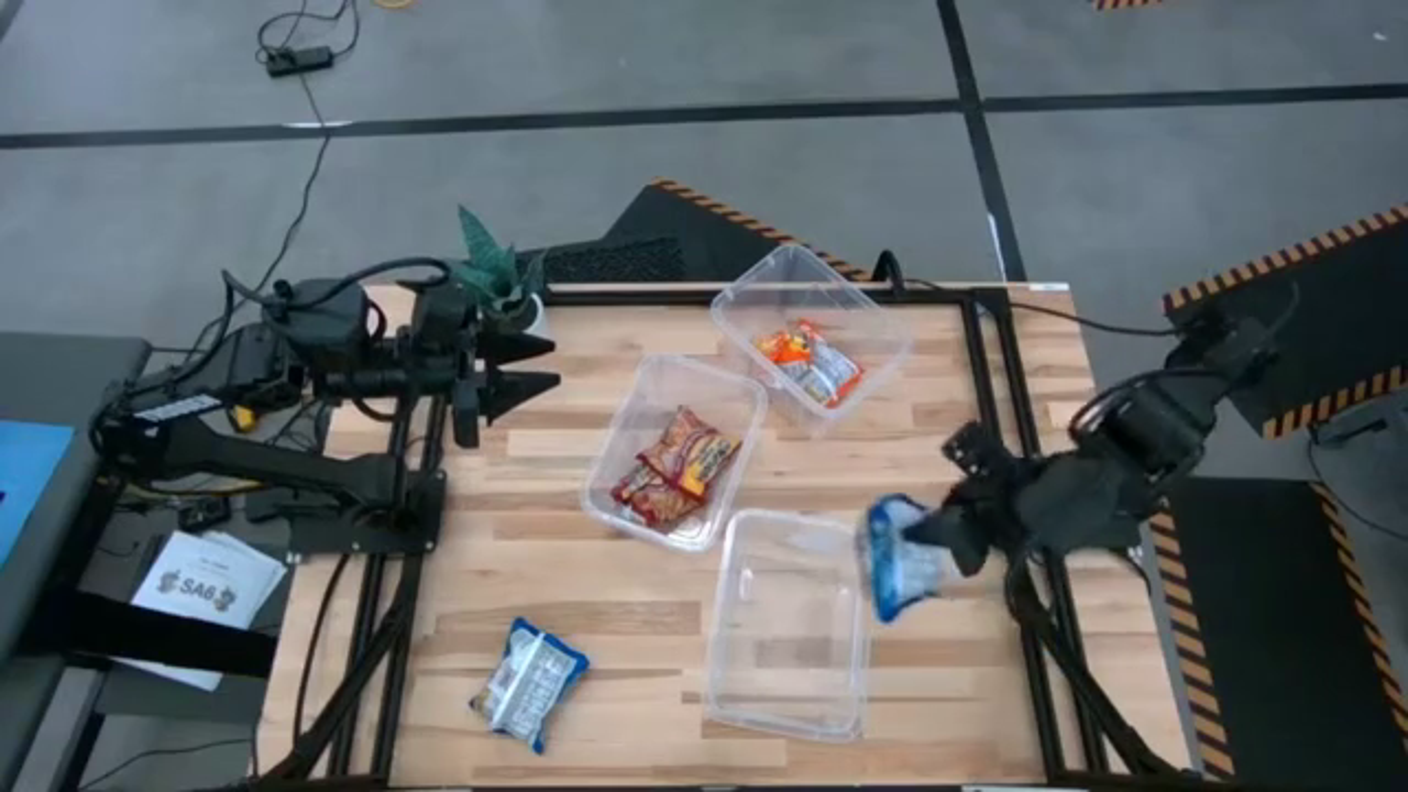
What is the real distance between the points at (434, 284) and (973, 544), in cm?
52.0
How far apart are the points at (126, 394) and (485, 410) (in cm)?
34.8
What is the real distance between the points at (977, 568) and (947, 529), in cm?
4.1
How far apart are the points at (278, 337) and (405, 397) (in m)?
0.116
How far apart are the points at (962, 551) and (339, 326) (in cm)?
54.4
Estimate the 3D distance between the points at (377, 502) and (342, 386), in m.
0.323
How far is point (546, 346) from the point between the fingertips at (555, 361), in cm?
2.5
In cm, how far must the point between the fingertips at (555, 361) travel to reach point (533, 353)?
3.2
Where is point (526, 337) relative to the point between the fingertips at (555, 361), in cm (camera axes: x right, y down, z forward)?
-3.0, -2.5, 0.7
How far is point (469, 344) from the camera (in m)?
0.690
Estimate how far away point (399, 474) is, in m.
0.929
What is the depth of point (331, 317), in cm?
55.2
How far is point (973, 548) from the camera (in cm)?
59.8
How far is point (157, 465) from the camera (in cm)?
72.7
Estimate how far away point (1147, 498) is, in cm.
55.5
